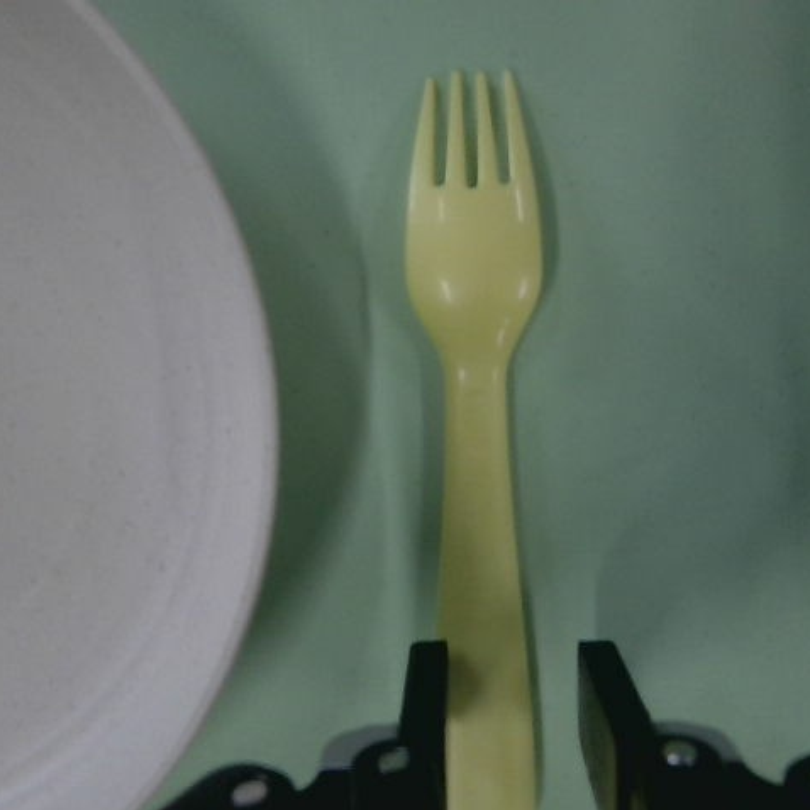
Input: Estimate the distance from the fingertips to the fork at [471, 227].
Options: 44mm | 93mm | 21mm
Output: 93mm
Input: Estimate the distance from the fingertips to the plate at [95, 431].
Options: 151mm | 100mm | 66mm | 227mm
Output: 100mm
